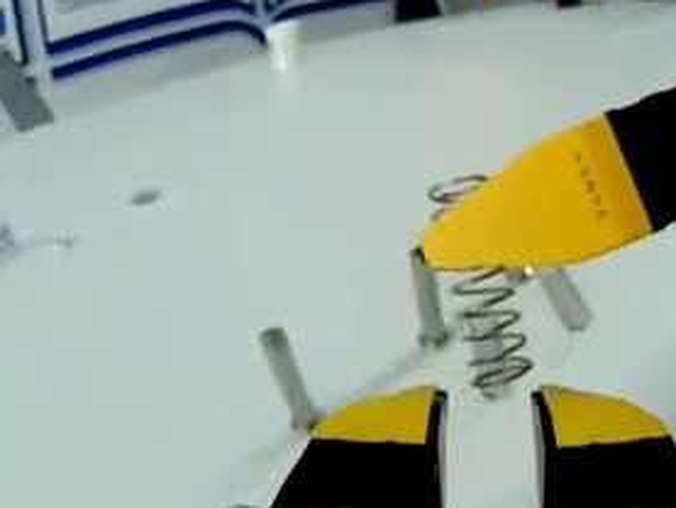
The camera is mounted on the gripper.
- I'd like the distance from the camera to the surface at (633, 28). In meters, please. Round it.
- Approx. 0.94 meters.
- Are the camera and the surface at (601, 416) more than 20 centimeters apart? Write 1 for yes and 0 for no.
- 0
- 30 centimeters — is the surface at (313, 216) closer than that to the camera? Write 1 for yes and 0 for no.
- 0
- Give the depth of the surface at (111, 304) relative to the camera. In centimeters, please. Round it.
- Approx. 36 centimeters.
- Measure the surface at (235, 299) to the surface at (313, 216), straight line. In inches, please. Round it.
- Approx. 4 inches.
